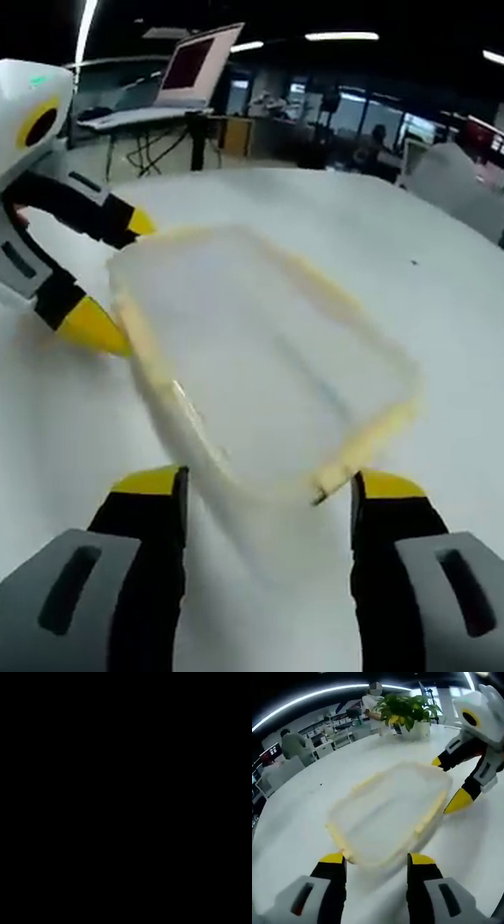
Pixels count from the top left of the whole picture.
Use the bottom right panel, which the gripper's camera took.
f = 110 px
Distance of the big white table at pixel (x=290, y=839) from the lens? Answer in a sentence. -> In camera coordinates, the big white table at pixel (x=290, y=839) has a depth of 8.2 inches.
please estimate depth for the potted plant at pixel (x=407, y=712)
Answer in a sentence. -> From where the picture was taken, the potted plant at pixel (x=407, y=712) is about 17.3 inches away.
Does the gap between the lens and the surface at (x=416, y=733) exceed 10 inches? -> Yes.
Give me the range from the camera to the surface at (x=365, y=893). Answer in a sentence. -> The camera's distance to the surface at (x=365, y=893) comes out to 4.2 inches.
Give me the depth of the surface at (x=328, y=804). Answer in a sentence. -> Relative to the camera, the surface at (x=328, y=804) sits at a depth of 10.7 inches.
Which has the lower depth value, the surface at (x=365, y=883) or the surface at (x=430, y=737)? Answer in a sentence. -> Of the surface at (x=365, y=883) and the surface at (x=430, y=737), the lower depth value goes to the surface at (x=365, y=883).
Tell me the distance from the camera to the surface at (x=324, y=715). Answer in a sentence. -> The distance from the camera to the surface at (x=324, y=715) is 149.9 inches.
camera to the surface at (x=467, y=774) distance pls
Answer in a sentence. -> The distance from the camera to the surface at (x=467, y=774) is 9.2 inches.
